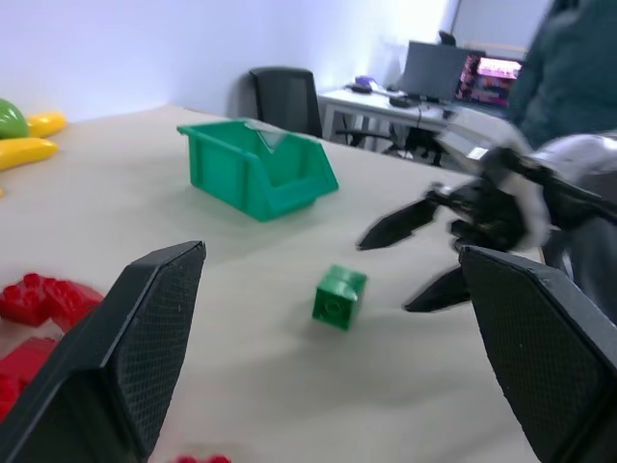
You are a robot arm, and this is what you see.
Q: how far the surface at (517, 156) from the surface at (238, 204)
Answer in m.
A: Roughly 0.316 m.
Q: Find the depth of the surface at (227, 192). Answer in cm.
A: Approximately 47.1 cm.
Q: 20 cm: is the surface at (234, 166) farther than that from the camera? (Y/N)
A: Y
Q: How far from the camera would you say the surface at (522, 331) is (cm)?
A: Roughly 7.5 cm.
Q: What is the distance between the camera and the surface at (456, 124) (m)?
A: Estimated at 0.260 m.
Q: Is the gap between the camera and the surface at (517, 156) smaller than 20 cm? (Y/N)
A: N
